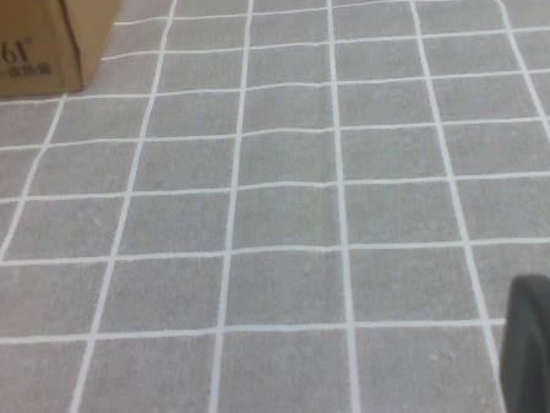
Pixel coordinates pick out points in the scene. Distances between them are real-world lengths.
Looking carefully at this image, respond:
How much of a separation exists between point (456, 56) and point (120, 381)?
24.8 cm

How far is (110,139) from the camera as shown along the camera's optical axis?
1.211 ft

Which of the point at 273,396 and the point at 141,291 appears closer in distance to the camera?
the point at 273,396

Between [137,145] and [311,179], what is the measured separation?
0.091 meters

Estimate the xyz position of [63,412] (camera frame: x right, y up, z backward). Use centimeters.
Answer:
(-7.3, -7.1, -25.8)

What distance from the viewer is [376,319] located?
27.6 cm

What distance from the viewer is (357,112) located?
369 mm

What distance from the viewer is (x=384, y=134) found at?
35.5 cm

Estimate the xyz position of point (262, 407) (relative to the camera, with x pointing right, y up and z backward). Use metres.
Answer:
(-0.004, -0.068, -0.253)

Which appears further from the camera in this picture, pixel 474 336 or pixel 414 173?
pixel 414 173

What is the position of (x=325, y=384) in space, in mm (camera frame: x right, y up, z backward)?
(17, -62, -258)

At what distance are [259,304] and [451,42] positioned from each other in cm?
20.7

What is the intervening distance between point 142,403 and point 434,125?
0.191m

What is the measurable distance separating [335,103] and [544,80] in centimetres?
10.7

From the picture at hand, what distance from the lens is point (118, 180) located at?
1.134ft

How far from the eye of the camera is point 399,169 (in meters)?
0.335

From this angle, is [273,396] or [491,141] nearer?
[273,396]

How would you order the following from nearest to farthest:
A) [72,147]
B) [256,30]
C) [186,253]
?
1. [186,253]
2. [72,147]
3. [256,30]

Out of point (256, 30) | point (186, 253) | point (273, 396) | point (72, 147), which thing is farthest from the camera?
point (256, 30)

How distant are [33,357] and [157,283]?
0.174 ft

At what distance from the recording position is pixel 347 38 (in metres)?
0.420

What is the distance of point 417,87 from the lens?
0.380 m

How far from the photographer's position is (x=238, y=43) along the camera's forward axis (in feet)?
1.396
